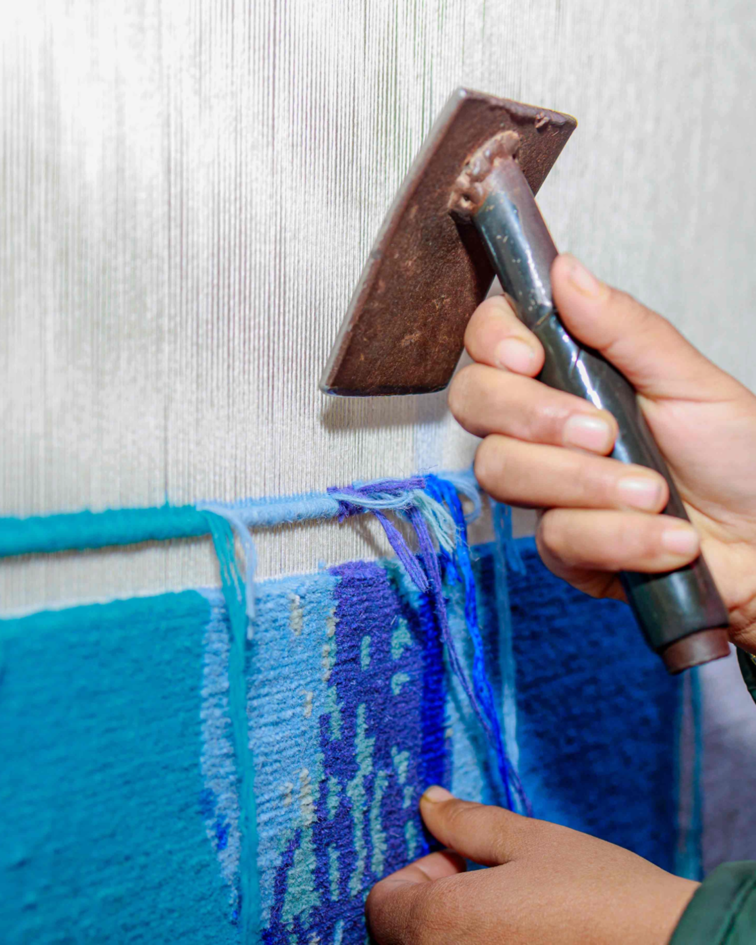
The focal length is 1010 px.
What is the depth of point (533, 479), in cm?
32.3
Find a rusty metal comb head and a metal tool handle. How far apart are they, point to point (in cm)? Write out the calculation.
Rusty metal comb head: pixel (434, 256), depth ≈ 33.0 cm
Metal tool handle: pixel (597, 381), depth ≈ 30.5 cm
Difference in the image plane ≈ 6.4 cm
Depth difference = 33.0 − 30.5 = 2.5 cm
Distance = √(difference in the image plane² + depth difference²) = √(6.4² + 2.5²) = 6.9 cm
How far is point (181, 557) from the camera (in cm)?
33.1
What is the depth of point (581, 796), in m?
0.477
